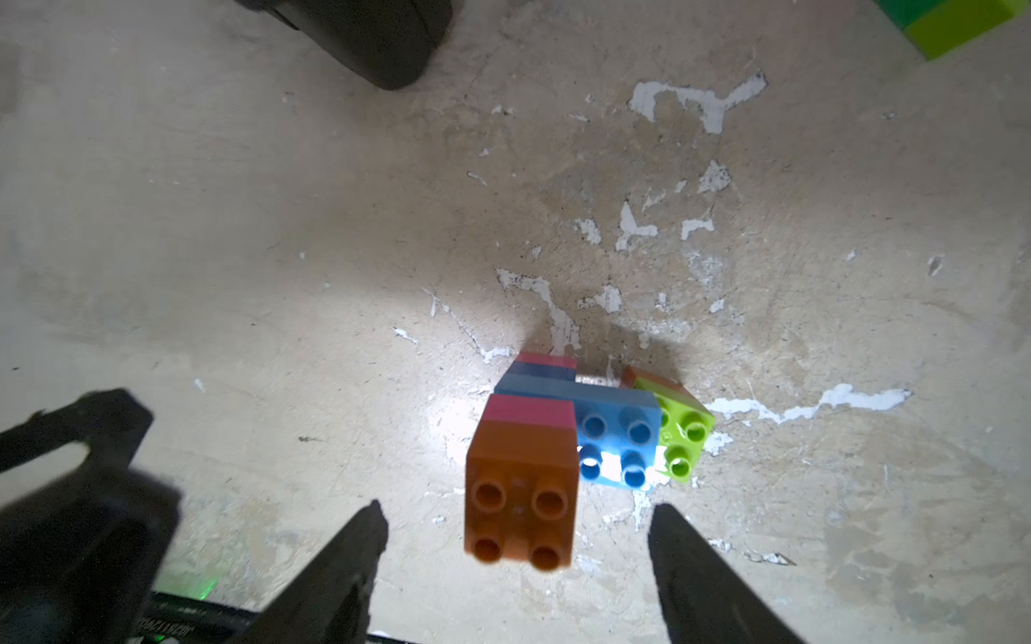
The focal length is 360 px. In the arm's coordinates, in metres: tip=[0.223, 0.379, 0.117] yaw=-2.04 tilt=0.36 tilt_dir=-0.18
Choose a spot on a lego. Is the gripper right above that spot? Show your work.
Lego: pixel (521, 459)
Going straight down, the gripper lands at: (516, 520)
Gap right in the picture ≈ 0.001 m
Gap up in the picture ≈ 0.015 m
Picture right, in the arm's axes = (cos(yaw), sin(yaw)) = (cos(-2.04), sin(-2.04)) = (-0.452, -0.892)
Picture up, in the arm's axes = (-sin(yaw), cos(yaw)) = (0.892, -0.452)
Move = gap right × picture right + gap up × picture up = 0.001 × (-0.452, -0.892) + 0.015 × (0.892, -0.452) = (0.013, -0.008) m
New position = tip + move = (0.223, 0.379) + (0.013, -0.008) = (0.236, 0.371) m
Length of the move = √(0.013² + (-0.008)²) = 0.015 m
Lined up (within 0.02 m)? 0.015 < 0.02, so yes
